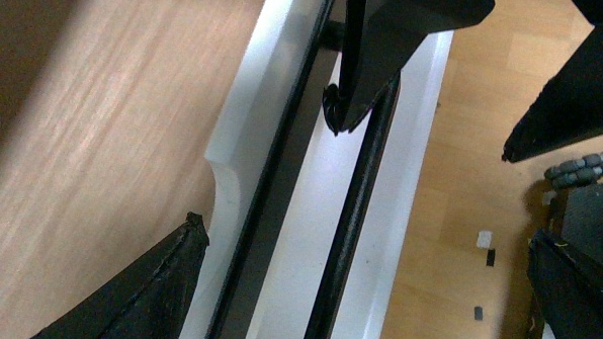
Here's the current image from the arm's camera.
Query: is the drawer at (120,92) more right than the gripper fingers
Result: No.
Query: Gripper vs the bar handle at (349,225) in the camera picture: move up or move down to point straight at it?
Result: Down.
Query: Along the tool's pointing axis, how far past the tip is the drawer at (120,92)? (in cm)
Result: 15.6 cm.
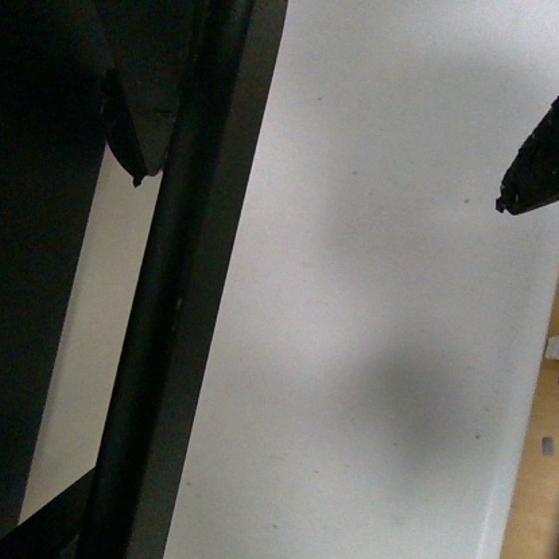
Query: is the drawer at (392,404) more right than the gripper fingers
Result: Yes.
Query: Along the tool's pointing axis, how far past the tip is the drawer at (392,404)? (in cm)
Result: 10.3 cm.
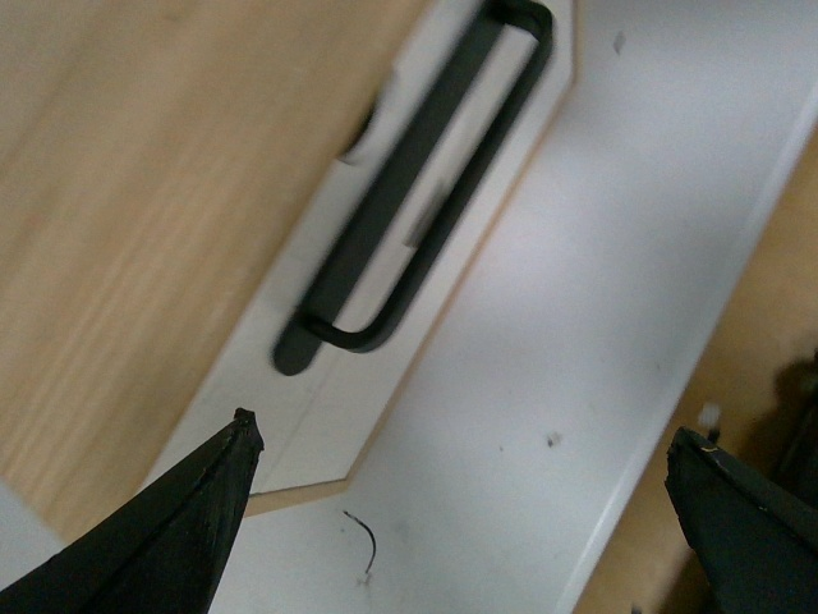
Query: Along the tool's pointing axis, how far past the tip is the handle at (409,192)? (in cm)
Result: 12.4 cm.
